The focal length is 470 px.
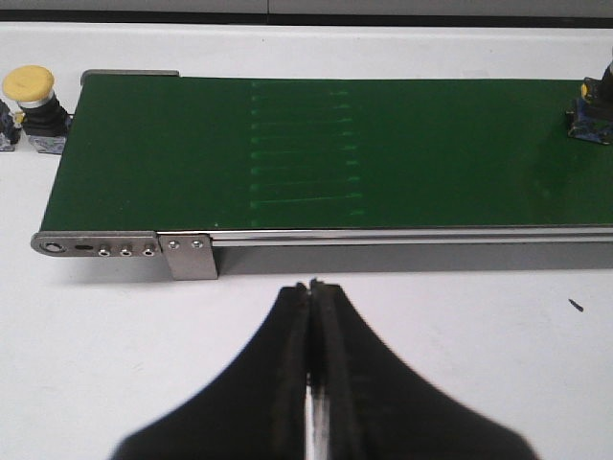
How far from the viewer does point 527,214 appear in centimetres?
33.6

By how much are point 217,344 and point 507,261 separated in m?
0.247

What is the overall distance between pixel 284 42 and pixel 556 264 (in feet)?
1.172

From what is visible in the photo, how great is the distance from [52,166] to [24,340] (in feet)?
0.521

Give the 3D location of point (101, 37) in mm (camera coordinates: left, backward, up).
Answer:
(225, -516, 186)

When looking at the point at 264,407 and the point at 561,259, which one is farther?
the point at 561,259

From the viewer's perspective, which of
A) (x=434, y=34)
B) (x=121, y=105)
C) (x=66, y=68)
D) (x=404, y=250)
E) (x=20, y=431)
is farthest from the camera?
(x=434, y=34)

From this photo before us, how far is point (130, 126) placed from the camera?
0.362 meters

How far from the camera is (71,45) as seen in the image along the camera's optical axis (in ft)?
1.662

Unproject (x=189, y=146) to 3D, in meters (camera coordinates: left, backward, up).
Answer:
(0.089, -0.356, 0.047)

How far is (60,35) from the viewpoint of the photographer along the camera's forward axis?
51.4 centimetres

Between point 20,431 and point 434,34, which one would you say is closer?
point 20,431

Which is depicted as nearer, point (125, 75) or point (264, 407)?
point (264, 407)

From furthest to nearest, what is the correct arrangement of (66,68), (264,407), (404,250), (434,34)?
(434,34), (66,68), (404,250), (264,407)

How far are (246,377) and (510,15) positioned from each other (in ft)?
2.034

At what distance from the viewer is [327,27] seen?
550 millimetres

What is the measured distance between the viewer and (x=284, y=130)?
1.210ft

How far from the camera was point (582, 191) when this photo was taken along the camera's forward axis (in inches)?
13.76

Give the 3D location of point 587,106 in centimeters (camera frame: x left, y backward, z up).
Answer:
(-21.7, -36.6, 7.9)

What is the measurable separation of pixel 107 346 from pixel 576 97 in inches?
16.66

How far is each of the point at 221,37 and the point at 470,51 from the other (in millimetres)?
282

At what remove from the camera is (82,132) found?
0.357 meters

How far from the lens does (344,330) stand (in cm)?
9.4
